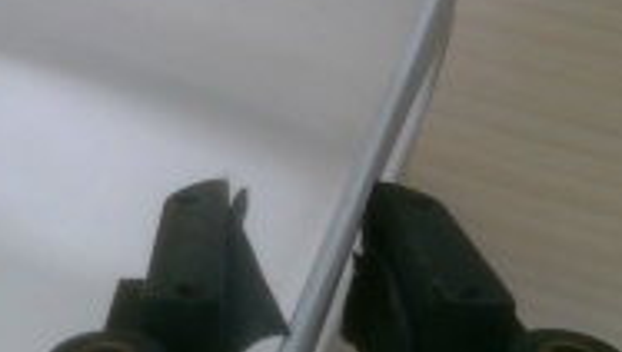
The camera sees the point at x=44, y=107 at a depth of 10.0 inches.
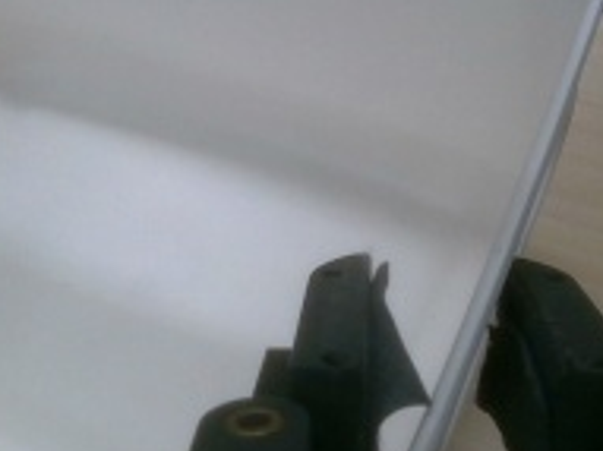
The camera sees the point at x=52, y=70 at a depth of 11.5 inches.
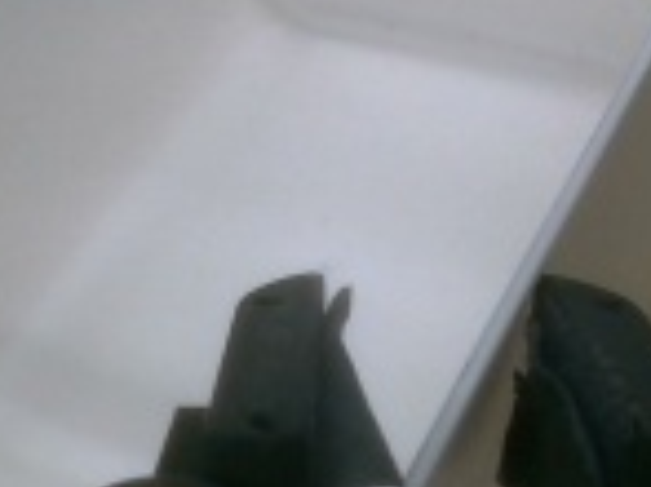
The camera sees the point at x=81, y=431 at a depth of 10.1 inches.
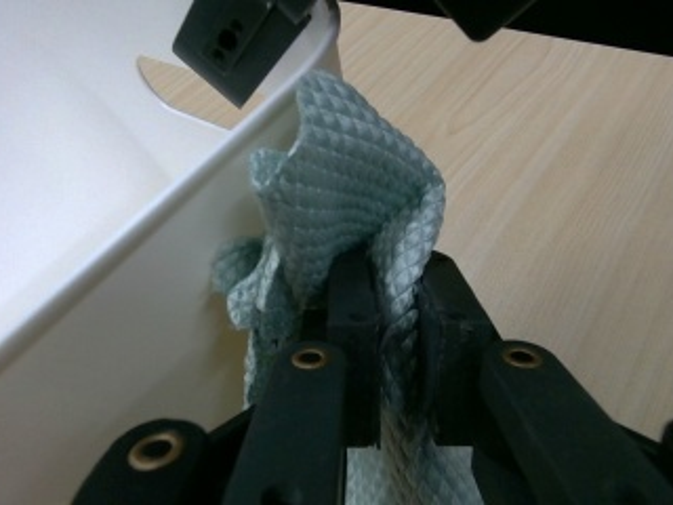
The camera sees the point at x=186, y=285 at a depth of 3.8 inches.
